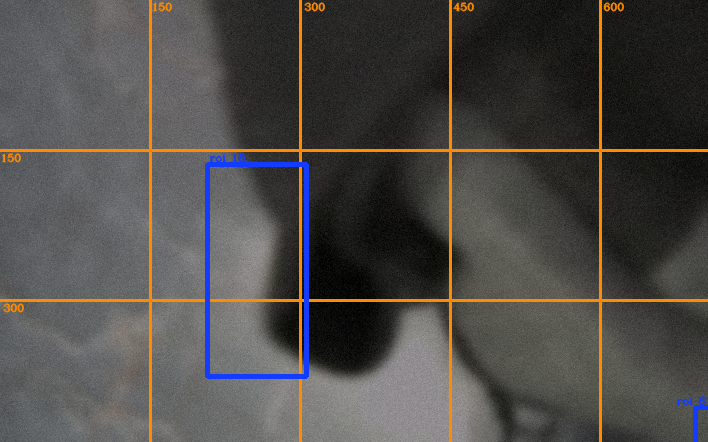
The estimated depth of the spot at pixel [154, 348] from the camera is 15.3 cm.
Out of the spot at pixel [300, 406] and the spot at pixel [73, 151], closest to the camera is the spot at pixel [300, 406].
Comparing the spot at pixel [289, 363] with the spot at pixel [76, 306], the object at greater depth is the spot at pixel [76, 306].
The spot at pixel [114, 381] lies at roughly 15.7 cm from the camera.
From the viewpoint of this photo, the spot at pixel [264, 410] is 14.2 cm away.
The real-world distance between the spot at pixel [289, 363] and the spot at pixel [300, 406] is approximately 0.9 cm.
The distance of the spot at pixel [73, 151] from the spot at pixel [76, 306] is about 3.5 cm.
